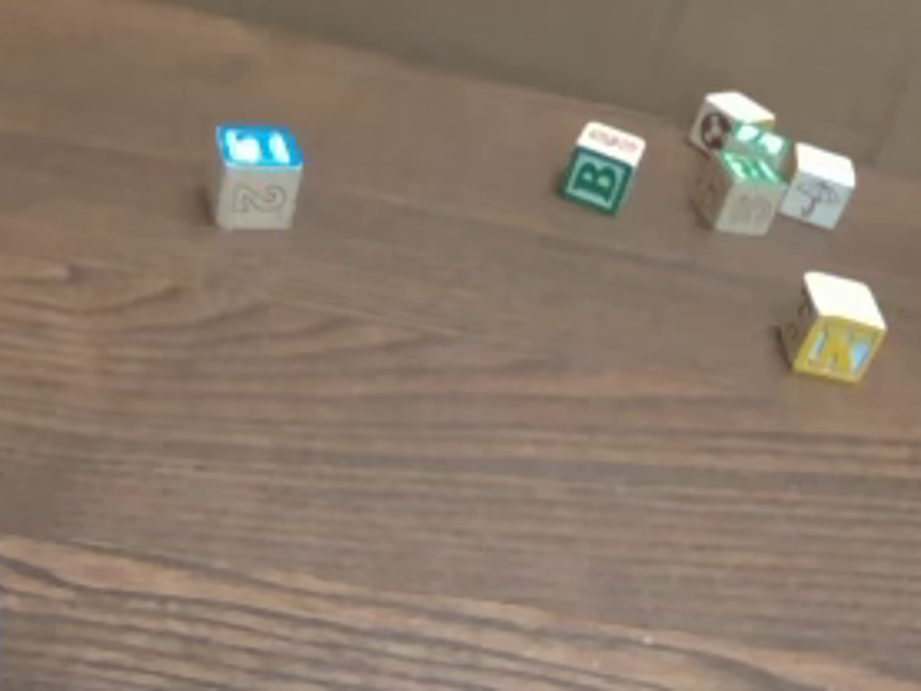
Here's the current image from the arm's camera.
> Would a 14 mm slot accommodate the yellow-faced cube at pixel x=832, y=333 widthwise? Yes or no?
No.
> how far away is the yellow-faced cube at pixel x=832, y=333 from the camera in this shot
Approx. 436 mm.
